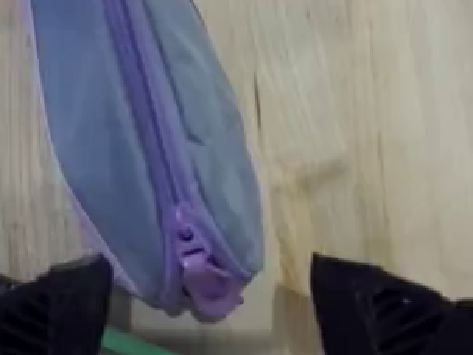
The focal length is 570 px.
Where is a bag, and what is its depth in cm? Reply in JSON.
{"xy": [147, 133], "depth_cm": 20.1}
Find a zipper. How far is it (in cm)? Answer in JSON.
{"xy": [206, 273], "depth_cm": 20.6}
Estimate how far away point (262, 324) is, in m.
0.294
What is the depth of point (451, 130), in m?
0.317
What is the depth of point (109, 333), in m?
0.277
